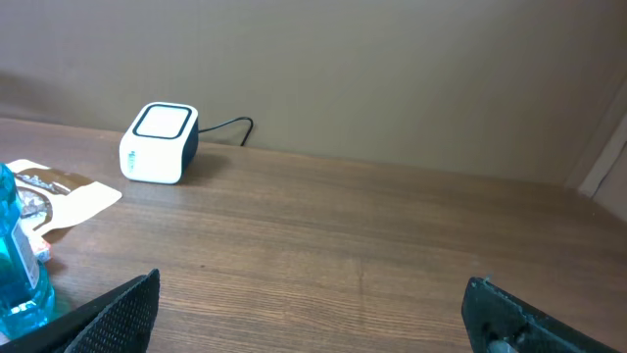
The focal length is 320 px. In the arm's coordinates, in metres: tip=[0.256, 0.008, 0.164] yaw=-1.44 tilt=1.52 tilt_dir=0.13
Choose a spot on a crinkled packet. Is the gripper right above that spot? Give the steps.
Crinkled packet: at (64, 197)
Spot straight below the gripper: below the picture
Offset right in the picture ≈ -0.289 m
Offset up in the picture ≈ 0.263 m
Picture right, in the arm's axes = (cos(yaw), sin(yaw)) = (cos(-1.44), sin(-1.44)) = (0.130, -0.991)
Picture up, in the arm's axes = (-sin(yaw), cos(yaw)) = (0.991, 0.130)
Move = offset right × picture right + offset up × picture up = -0.289 × (0.130, -0.991) + 0.263 × (0.991, 0.130) = (0.223, 0.321) m
New position = tip + move = (0.256, 0.008) + (0.223, 0.321) = (0.479, 0.329) m
Length of the move = √(0.223² + 0.321²) = 0.391 m
Lined up (within 0.02 m)? 0.391 ≥ 0.02, so no
